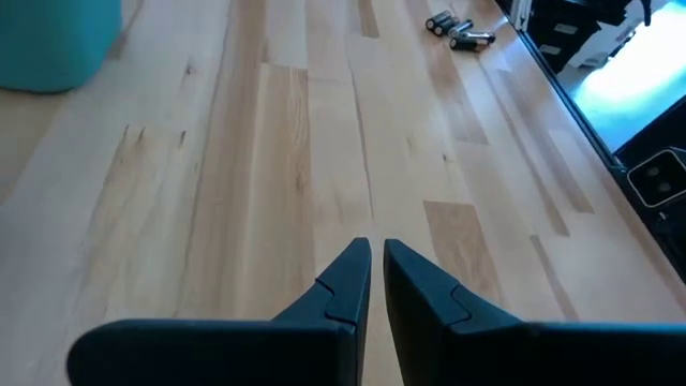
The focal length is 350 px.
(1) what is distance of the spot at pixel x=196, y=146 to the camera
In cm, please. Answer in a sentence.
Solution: The spot at pixel x=196, y=146 appears at a camera distance of 25 centimeters.
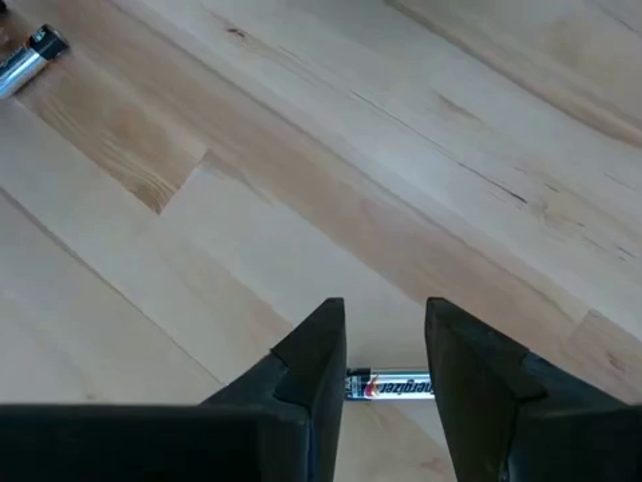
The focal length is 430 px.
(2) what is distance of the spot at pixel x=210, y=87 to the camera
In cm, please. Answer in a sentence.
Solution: The spot at pixel x=210, y=87 appears at a camera distance of 23 centimeters.
